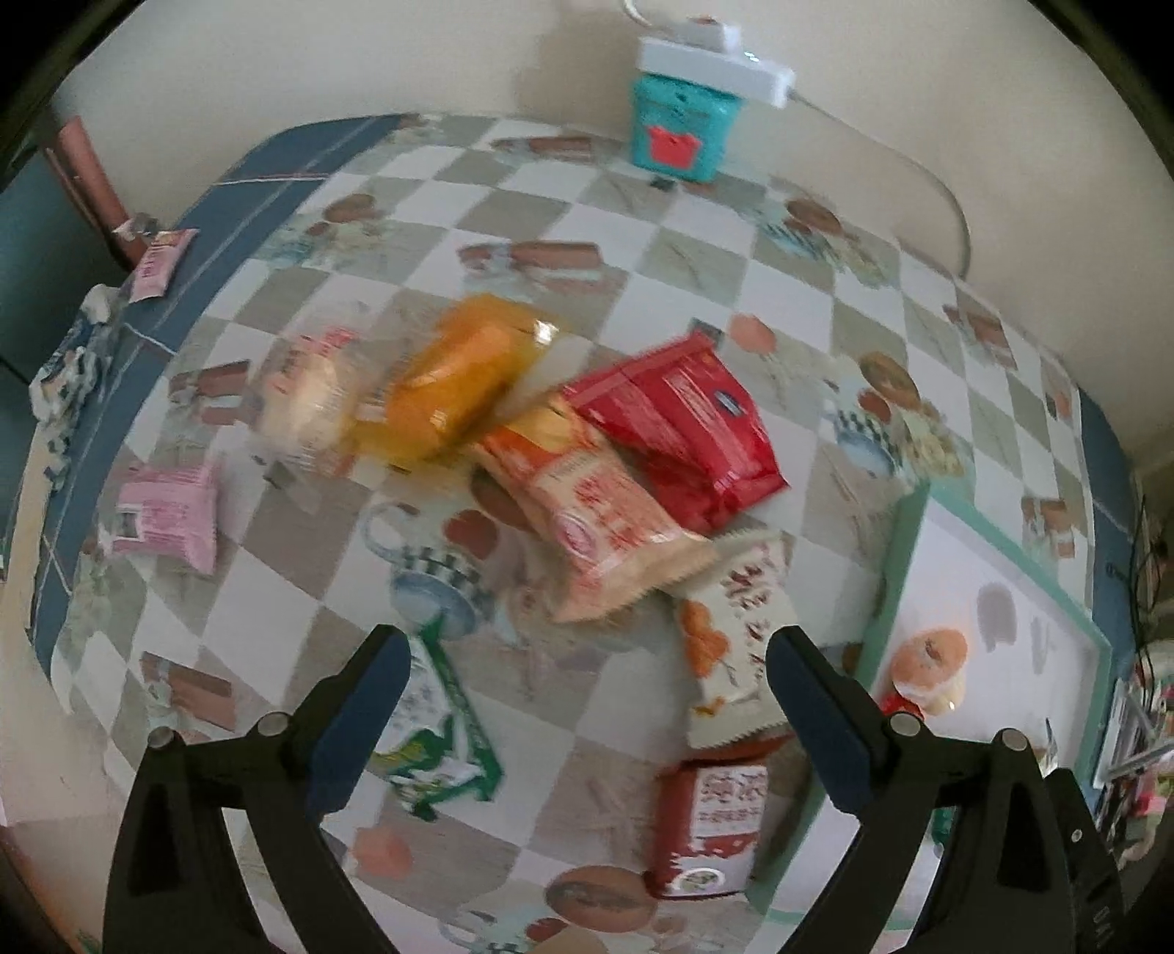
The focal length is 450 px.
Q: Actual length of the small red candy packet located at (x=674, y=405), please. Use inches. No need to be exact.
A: 3in
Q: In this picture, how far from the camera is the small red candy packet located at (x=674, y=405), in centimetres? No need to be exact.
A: 18cm
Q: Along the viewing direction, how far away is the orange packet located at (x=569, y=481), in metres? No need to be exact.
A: 0.17m
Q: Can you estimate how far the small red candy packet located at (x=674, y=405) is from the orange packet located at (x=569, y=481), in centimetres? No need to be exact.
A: 5cm
